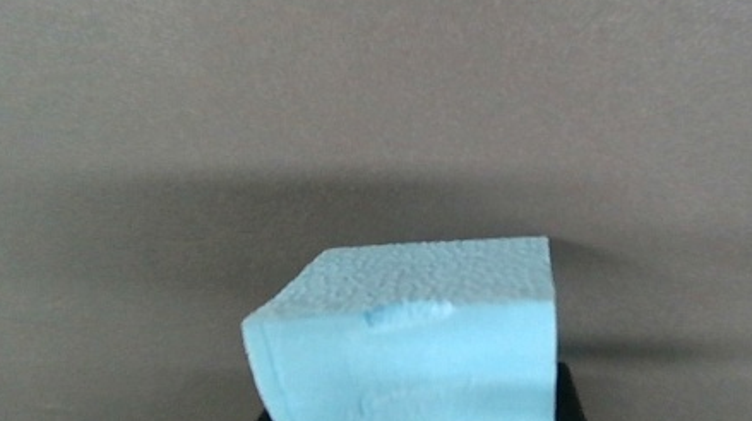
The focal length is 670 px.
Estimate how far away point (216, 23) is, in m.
0.17
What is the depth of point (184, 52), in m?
0.17
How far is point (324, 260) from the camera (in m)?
0.16
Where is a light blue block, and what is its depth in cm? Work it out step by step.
Location: (405, 356)
Opposite edges: (275, 420), (554, 406)
Apparent span = √((554 - 275)² + (420 - 406)²) = 279 px
True span ≈ 5.3 cm
Distance = focal length × true span / apparent span = 670 × 5.3 / 279 = 12.7 cm
